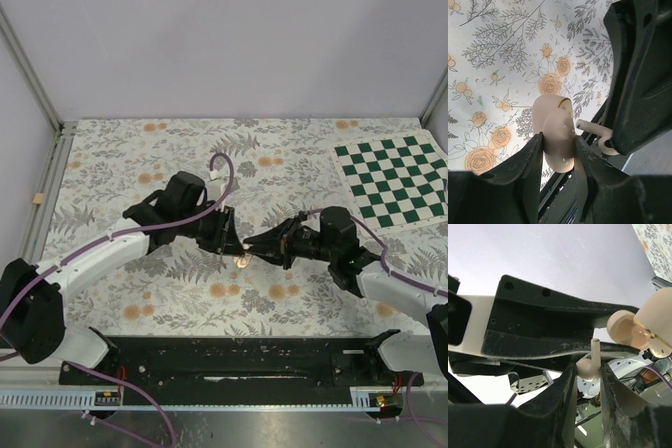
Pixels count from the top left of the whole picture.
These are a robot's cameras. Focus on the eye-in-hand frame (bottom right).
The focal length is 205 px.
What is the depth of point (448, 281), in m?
0.17
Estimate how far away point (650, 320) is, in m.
0.11
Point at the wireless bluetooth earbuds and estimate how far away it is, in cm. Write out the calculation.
Location: (588, 367)
Endpoints: (579, 359), (601, 359)
Apparent size = 601 − 579 = 22 px
Real size ≈ 1.5 cm
Depth = focal length × real size / apparent size = 205 × 1.5 / 22 = 14.0 cm
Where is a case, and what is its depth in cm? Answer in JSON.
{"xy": [668, 321], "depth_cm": 11.2}
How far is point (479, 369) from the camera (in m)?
0.26
